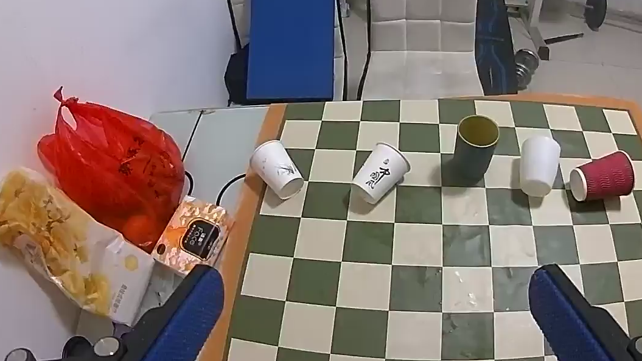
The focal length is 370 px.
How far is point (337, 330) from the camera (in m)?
0.500
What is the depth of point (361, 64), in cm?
149.8
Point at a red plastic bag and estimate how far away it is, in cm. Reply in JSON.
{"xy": [113, 163], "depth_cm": 50.2}
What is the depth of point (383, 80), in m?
1.270
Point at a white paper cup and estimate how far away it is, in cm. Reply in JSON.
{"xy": [272, 163], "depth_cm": 61.9}
